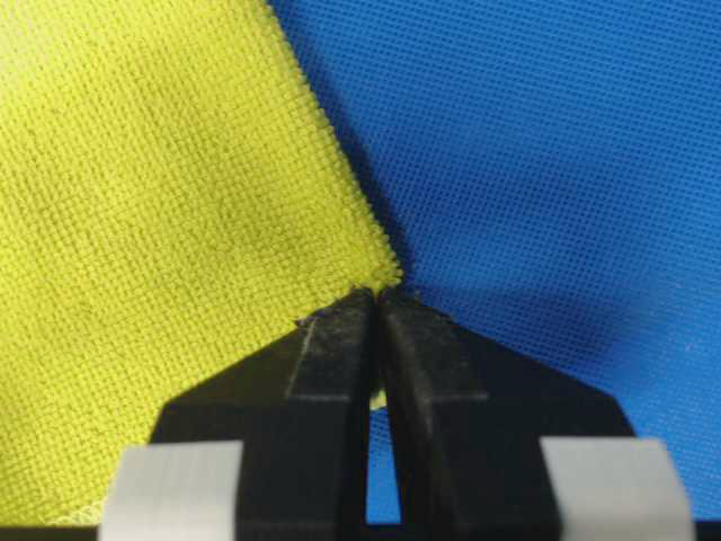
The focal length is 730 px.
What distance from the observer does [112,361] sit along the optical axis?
0.165m

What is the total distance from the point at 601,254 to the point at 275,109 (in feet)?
0.254

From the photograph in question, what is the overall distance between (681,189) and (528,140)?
0.106ft

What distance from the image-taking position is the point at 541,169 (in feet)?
0.493

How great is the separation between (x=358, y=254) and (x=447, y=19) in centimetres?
5.3

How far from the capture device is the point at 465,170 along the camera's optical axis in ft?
0.497

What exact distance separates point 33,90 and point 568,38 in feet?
0.383

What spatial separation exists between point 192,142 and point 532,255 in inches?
3.11

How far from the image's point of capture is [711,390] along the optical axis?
153mm

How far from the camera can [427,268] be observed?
0.515 ft

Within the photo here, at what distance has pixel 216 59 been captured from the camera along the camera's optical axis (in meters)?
0.165

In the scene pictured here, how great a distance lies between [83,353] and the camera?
0.165 m

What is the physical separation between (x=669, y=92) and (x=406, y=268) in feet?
0.213

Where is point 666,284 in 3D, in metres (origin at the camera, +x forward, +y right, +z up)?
(0.151, 0.064, -0.001)

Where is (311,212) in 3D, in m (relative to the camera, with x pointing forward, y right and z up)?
(0.165, -0.010, 0.015)

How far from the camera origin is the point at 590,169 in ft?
0.491

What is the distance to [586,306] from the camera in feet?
0.503

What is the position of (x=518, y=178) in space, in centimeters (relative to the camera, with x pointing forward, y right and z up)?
(15.1, 3.4, 2.1)
